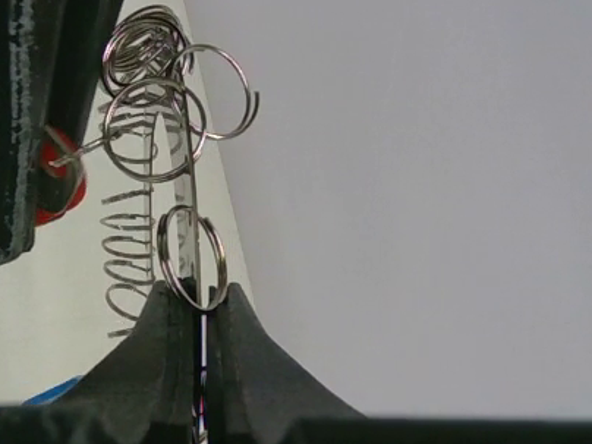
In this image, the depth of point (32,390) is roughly 45.6 centimetres.
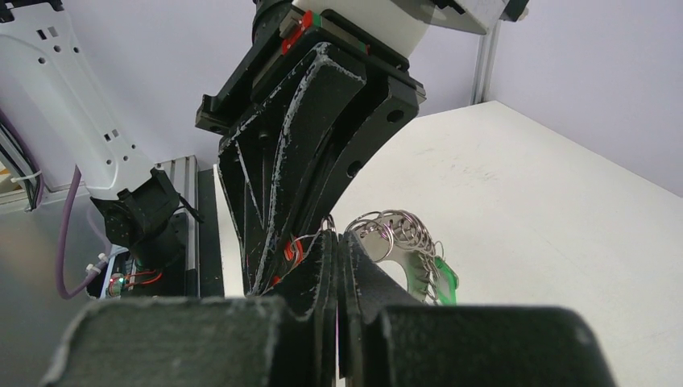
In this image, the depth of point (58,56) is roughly 33.3 centimetres.
